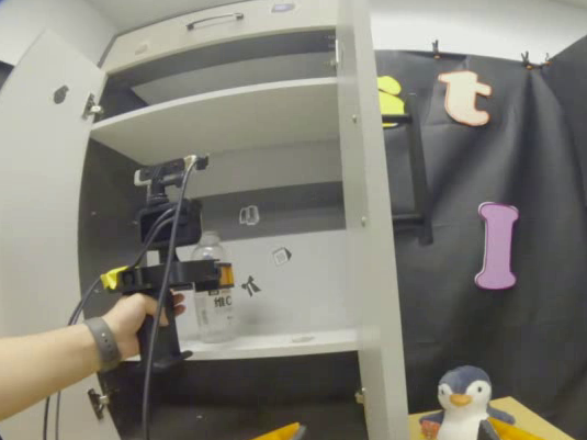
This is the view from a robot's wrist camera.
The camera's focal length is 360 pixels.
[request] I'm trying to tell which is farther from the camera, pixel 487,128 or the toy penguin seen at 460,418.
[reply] Pixel 487,128.
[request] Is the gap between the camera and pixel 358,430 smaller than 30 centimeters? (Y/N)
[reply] N.
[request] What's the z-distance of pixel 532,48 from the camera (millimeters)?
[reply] About 1039 millimeters.
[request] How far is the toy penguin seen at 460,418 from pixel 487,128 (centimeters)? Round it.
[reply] About 99 centimeters.
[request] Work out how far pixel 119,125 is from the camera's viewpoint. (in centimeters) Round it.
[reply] About 59 centimeters.
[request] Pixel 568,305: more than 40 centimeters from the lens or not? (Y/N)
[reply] Y.
